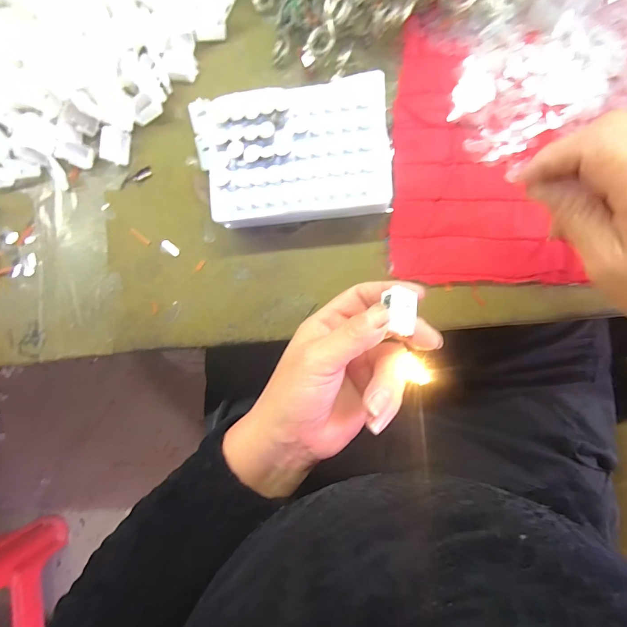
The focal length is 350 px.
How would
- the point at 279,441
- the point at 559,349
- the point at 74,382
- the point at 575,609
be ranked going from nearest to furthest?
the point at 575,609 → the point at 279,441 → the point at 559,349 → the point at 74,382

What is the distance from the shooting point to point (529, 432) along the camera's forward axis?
1.153 ft

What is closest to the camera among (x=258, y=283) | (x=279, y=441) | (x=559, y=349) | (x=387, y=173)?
(x=279, y=441)

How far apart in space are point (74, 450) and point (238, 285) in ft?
4.040

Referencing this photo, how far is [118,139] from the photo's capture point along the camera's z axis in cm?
30.0

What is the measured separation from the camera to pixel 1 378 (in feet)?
3.790

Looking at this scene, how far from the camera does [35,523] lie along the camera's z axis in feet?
3.429

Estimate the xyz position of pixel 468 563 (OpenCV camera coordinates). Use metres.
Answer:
(0.066, 0.106, 0.147)

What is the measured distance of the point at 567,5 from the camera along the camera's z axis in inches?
9.98

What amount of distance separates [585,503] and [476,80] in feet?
1.272

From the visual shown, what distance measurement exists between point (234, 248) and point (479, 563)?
0.830ft

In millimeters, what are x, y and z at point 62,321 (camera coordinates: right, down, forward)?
(-221, 7, 306)

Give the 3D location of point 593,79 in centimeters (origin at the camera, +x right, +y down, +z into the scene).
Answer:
(20.0, -16.8, 24.8)

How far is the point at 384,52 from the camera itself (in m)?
0.277

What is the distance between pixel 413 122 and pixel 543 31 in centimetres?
11.2

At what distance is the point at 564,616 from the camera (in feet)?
0.427

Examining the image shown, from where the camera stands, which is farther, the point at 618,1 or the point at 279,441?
the point at 618,1

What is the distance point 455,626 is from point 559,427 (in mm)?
288

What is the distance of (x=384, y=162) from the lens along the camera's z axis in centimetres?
24.8

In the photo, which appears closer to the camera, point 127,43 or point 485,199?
point 485,199

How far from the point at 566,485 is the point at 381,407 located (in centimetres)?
26.2

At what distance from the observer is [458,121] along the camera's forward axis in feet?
0.853

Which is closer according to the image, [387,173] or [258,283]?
[387,173]
